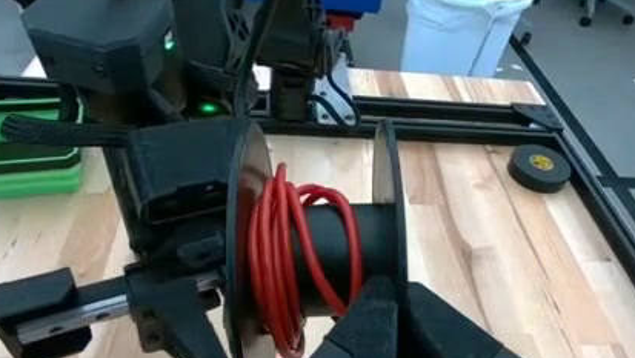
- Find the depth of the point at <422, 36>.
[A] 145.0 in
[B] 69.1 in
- B
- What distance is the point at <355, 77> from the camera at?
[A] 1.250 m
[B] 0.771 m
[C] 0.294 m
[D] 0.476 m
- B
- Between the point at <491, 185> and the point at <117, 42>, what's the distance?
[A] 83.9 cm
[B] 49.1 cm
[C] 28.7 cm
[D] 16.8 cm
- B
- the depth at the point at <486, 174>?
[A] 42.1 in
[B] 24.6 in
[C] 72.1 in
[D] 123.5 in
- B
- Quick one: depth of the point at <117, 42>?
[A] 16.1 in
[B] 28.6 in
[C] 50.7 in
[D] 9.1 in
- D
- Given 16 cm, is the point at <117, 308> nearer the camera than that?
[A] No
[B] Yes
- A
